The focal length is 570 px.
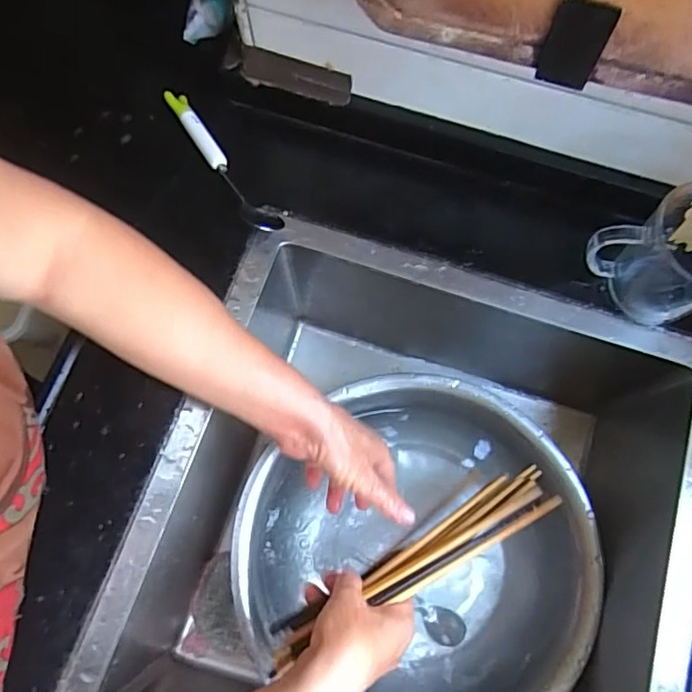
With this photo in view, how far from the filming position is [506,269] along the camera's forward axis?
0.55m

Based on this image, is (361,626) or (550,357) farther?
(550,357)

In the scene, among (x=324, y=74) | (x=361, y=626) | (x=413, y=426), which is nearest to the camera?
(x=361, y=626)

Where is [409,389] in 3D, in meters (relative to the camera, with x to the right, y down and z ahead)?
(0.066, 0.045, 0.585)

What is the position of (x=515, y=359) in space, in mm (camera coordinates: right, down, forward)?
(179, 15, 595)

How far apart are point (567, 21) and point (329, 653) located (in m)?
0.42

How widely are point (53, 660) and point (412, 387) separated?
37.5 cm

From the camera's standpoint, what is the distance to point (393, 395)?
590 millimetres

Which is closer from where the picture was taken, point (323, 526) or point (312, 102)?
point (312, 102)

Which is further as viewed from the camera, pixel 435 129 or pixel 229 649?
pixel 229 649

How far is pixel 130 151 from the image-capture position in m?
0.54

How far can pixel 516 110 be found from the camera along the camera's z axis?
0.46 m

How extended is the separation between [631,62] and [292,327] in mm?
451

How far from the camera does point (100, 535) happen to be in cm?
43.4

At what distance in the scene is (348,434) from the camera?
0.44m

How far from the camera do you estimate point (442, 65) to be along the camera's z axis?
440mm

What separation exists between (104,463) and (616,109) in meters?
0.48

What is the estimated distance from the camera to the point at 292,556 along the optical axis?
0.56m

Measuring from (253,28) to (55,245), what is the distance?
0.26 metres

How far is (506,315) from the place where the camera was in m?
0.50

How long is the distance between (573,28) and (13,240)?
0.34 m

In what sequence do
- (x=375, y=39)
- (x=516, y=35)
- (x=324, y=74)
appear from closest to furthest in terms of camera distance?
1. (x=516, y=35)
2. (x=375, y=39)
3. (x=324, y=74)

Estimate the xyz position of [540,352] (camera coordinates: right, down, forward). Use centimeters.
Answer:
(18.9, 0.6, 54.6)
